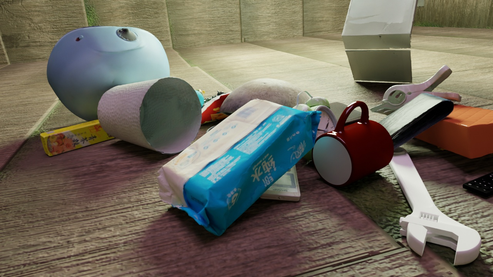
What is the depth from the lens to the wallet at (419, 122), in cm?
55.4
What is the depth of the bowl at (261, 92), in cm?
63.6
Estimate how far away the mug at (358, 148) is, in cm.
47.6
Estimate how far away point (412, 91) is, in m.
0.62
